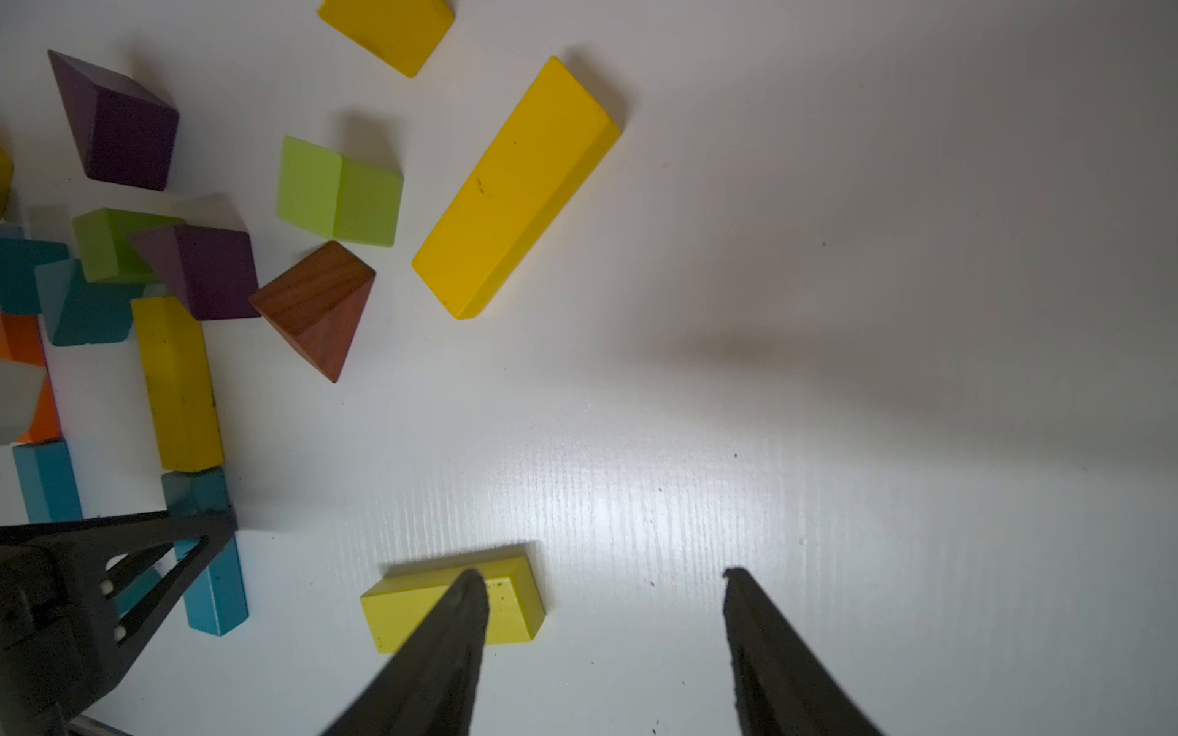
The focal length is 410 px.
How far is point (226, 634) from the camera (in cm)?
25.3
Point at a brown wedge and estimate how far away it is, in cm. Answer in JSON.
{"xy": [315, 305], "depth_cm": 17.5}
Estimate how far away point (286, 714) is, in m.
0.25
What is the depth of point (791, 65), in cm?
13.3
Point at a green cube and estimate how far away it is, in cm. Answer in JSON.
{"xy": [342, 191], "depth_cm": 15.5}
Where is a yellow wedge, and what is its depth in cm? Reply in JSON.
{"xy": [388, 32], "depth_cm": 14.9}
